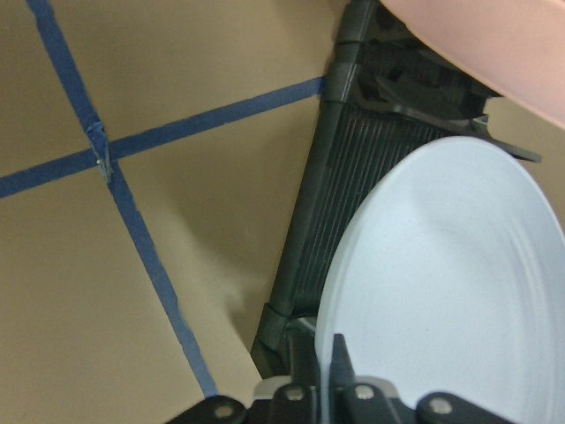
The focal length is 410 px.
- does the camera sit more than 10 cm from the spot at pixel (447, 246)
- yes
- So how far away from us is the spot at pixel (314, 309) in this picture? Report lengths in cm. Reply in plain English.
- Estimated at 27 cm.
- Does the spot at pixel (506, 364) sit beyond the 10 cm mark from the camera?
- yes
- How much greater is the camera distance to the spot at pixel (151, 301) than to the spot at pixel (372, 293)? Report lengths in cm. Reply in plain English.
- That's about 6 cm.
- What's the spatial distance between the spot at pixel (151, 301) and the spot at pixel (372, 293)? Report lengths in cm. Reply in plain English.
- roughly 13 cm
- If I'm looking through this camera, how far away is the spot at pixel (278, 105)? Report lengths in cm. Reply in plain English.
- Roughly 25 cm from the viewpoint.
